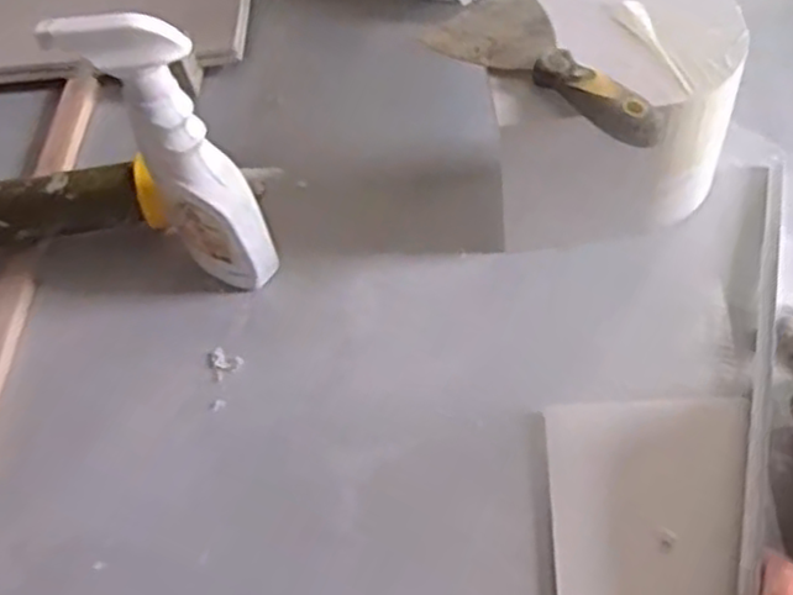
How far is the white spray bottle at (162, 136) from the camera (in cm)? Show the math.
Endpoints: (70, 16), (261, 288)
True size ≈ 24.2 cm
Size in pixels = √((261 − 70)² + (288 − 16)²) = 332 px
Focal length ≈ 850 px
Distance = focal length × true size / size in pixels = 850 × 24.2 / 332 = 62.0 cm
